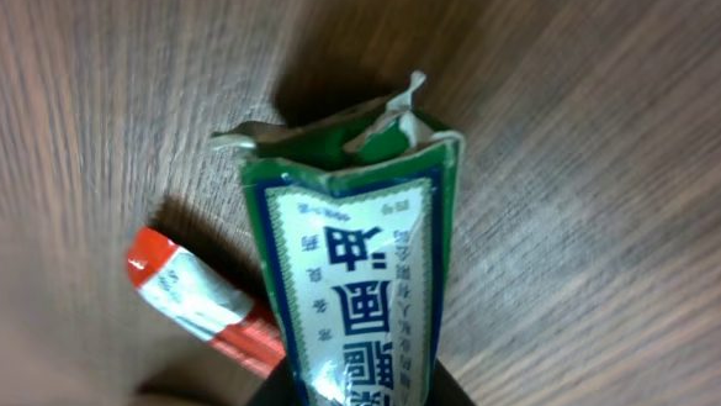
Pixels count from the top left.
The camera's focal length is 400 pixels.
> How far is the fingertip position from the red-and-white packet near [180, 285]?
My estimate: 52 mm.
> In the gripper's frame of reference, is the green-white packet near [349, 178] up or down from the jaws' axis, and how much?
The green-white packet near [349, 178] is 54 mm up.
